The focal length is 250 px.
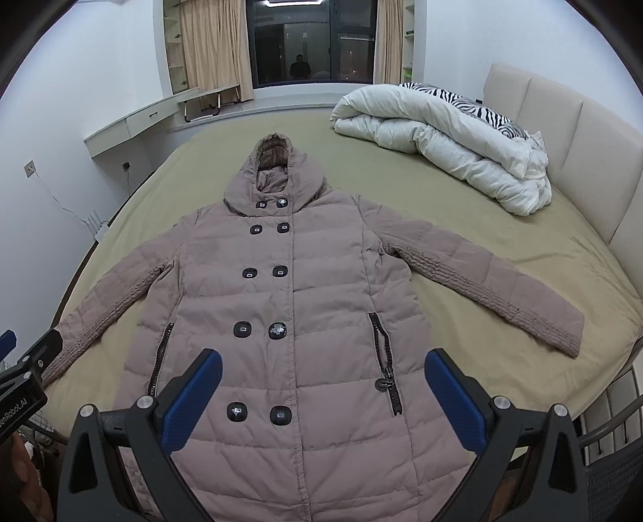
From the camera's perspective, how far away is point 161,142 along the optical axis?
173.2cm

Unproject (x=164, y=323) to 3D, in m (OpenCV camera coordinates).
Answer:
(-0.245, 0.069, 0.322)

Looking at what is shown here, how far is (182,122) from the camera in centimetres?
170.9

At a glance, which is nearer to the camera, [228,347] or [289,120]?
[228,347]

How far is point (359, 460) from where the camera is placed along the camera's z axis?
0.21 m

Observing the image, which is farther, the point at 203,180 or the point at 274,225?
the point at 203,180

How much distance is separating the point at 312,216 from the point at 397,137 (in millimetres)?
569

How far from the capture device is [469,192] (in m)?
0.62

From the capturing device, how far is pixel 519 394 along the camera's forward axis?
245mm

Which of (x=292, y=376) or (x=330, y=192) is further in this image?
(x=330, y=192)

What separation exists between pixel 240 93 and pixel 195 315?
280.1cm

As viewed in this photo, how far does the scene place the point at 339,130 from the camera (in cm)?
95.6

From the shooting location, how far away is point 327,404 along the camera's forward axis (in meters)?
0.25

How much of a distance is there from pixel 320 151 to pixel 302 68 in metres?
2.36

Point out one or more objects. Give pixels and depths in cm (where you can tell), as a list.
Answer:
- olive-green bed [502,249]: 45.5 cm
- zebra-print pillow [462,105]: 62.0 cm
- rolled white duvet [442,149]: 66.4 cm
- padded beige headboard [563,141]
- dark window [310,40]
- long mauve quilted hooded coat [297,305]: 34.1 cm

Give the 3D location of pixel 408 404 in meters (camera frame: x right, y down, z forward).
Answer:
(0.102, 0.148, 0.251)

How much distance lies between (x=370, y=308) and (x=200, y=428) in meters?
0.28

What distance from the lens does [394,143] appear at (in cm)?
80.5
